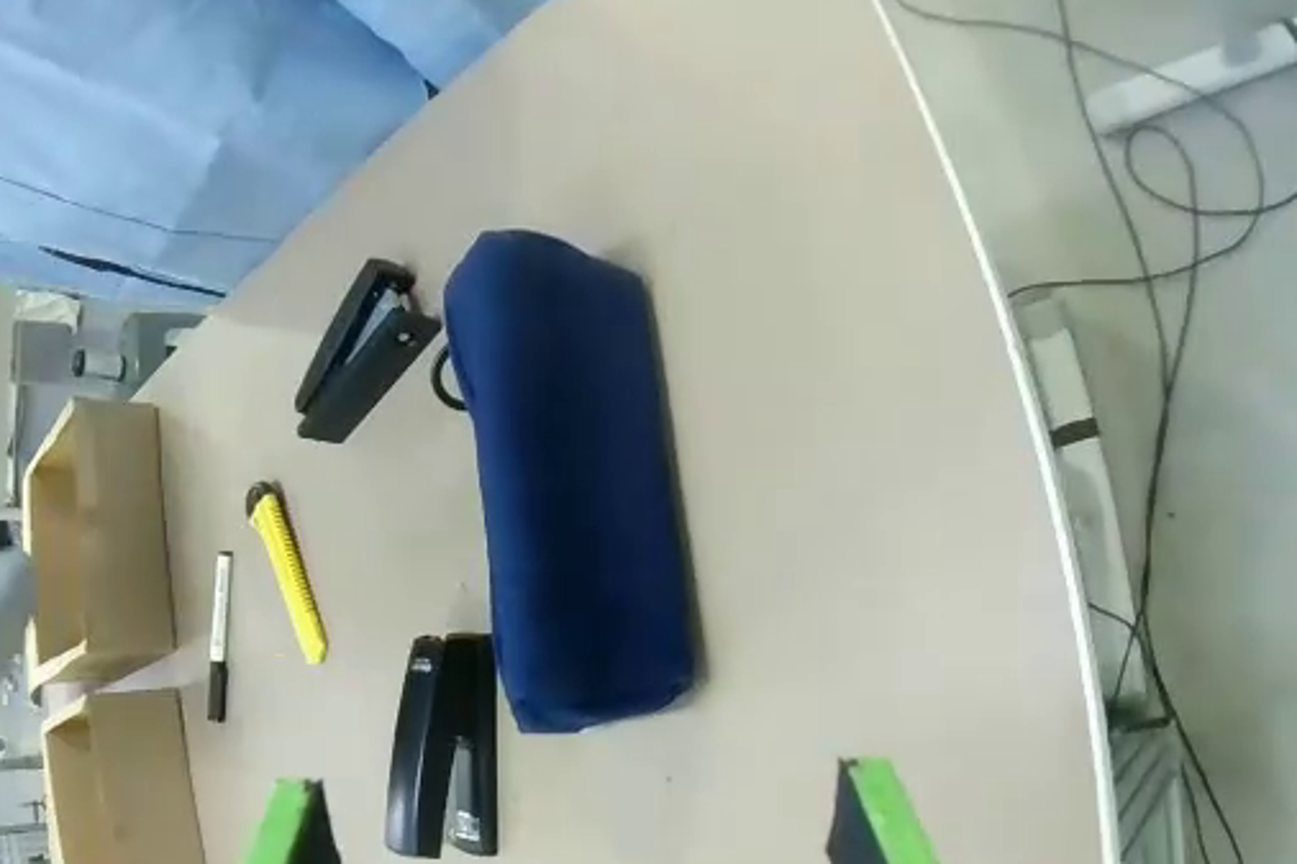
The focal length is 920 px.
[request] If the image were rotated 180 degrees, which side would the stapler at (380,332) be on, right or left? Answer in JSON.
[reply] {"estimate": "right"}
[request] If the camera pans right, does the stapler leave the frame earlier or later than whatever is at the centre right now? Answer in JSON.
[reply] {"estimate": "earlier"}
